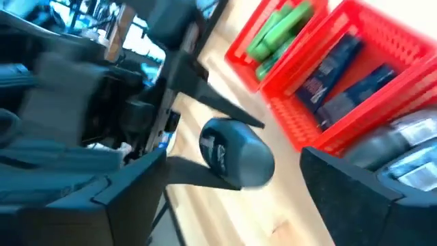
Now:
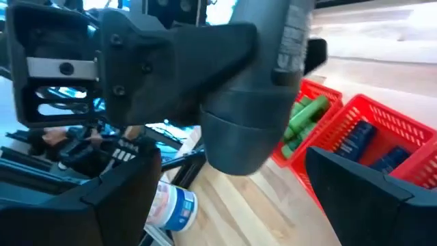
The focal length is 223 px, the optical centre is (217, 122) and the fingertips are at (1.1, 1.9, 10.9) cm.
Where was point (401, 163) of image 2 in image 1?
[382, 86]
